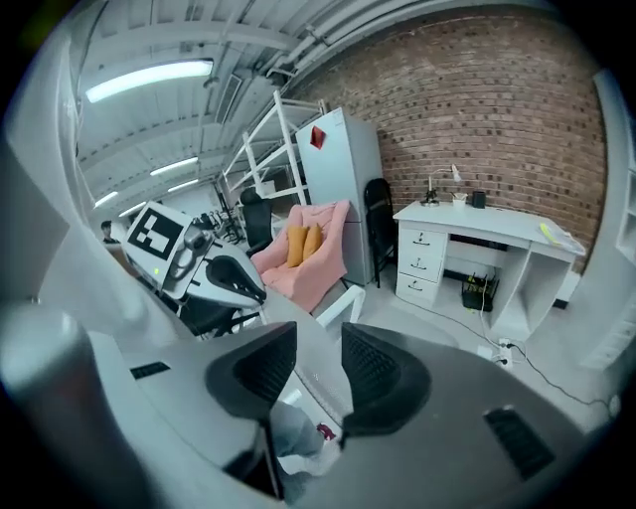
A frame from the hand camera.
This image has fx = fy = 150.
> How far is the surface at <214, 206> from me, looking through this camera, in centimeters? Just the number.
477.9
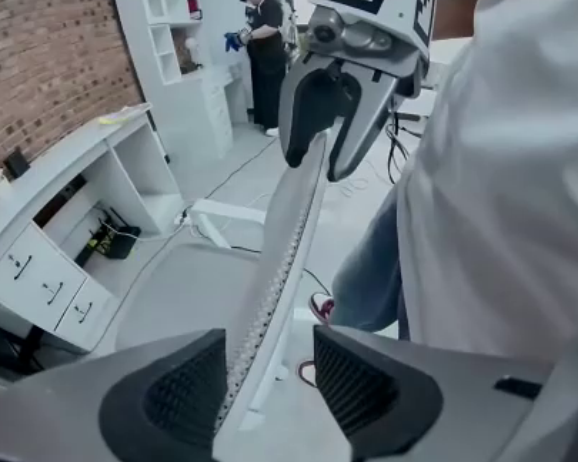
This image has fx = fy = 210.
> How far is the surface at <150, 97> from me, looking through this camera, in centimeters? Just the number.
141.9
